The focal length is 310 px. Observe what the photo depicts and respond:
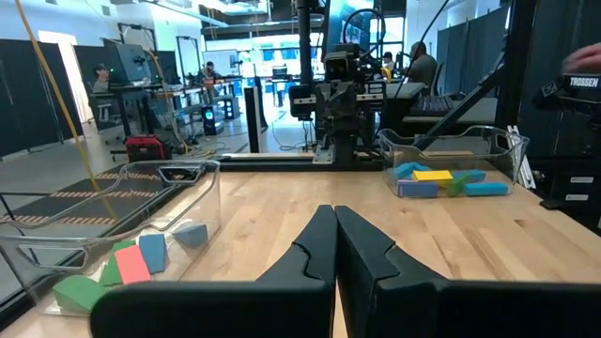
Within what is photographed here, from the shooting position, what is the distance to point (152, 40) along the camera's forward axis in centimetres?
460.5

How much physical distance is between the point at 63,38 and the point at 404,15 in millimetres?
4774

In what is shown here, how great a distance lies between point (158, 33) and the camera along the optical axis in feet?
15.912

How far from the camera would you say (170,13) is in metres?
4.986

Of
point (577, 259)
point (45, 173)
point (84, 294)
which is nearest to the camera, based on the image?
point (84, 294)

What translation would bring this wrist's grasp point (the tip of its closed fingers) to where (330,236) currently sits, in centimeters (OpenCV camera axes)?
(-0.3, -0.2, -3.0)

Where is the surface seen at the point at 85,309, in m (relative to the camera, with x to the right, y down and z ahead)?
(-0.241, 0.152, 0.334)

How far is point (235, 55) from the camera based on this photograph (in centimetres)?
482.0

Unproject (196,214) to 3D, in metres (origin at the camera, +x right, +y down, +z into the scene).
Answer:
(-0.155, 0.061, 0.445)

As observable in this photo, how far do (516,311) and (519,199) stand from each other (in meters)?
0.645

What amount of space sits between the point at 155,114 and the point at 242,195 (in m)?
4.399

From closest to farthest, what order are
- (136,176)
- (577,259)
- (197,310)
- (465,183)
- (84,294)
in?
(197,310)
(84,294)
(577,259)
(136,176)
(465,183)

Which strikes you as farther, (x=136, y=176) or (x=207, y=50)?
(x=207, y=50)

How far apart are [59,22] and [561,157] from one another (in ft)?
18.562

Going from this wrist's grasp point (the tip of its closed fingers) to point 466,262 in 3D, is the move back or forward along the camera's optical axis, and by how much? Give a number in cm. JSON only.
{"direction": "forward", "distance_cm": 28.0}

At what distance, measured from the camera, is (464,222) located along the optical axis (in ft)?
1.605

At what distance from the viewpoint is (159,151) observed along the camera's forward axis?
13.070 feet

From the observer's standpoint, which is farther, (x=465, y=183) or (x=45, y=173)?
(x=45, y=173)

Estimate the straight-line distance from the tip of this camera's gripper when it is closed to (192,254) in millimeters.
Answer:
382

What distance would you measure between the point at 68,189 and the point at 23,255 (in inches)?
151.06

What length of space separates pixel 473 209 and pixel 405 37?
4.397 m

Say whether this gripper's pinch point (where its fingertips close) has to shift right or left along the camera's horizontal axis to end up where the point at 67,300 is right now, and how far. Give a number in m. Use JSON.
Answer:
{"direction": "left", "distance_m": 0.279}

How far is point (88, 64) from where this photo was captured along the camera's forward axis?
174.78 inches

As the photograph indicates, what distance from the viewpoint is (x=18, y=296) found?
0.346 meters

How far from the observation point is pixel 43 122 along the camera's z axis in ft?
14.442

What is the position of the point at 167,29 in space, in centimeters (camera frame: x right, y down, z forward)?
(-220.6, -233.2, 492.1)

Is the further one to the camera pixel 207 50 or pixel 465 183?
pixel 207 50
